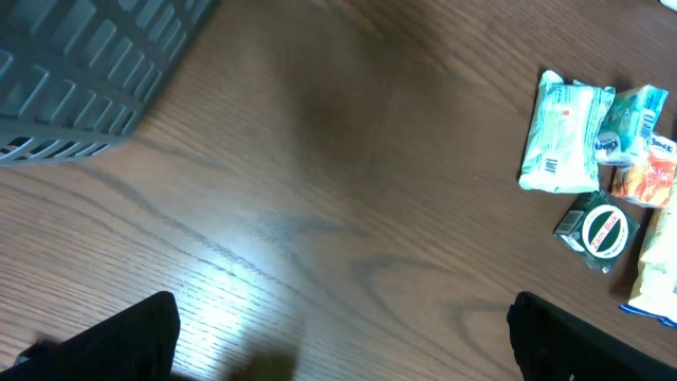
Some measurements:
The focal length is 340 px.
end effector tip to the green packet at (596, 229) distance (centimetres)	37.2
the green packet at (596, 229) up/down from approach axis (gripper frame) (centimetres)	11.9 down
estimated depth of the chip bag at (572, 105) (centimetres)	33.8
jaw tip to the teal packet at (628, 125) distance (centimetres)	38.1
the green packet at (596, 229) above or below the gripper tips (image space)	above
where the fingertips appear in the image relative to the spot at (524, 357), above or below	above
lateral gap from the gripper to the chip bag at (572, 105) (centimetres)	23.0 right
